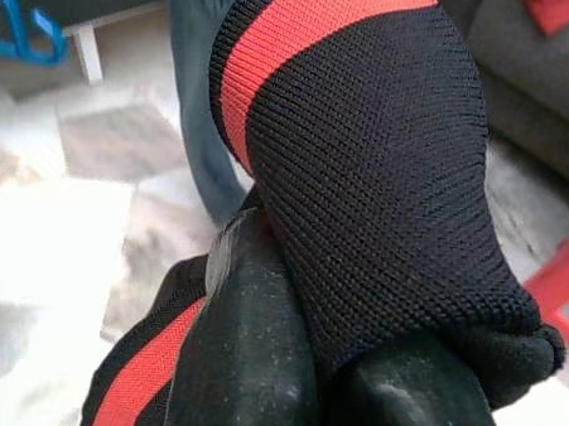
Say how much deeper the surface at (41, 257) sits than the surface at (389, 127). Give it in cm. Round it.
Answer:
92
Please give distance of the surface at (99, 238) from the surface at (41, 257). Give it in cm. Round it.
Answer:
11
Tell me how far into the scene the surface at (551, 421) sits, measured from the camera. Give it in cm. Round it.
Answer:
91
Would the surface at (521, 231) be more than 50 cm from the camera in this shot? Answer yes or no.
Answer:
Yes.
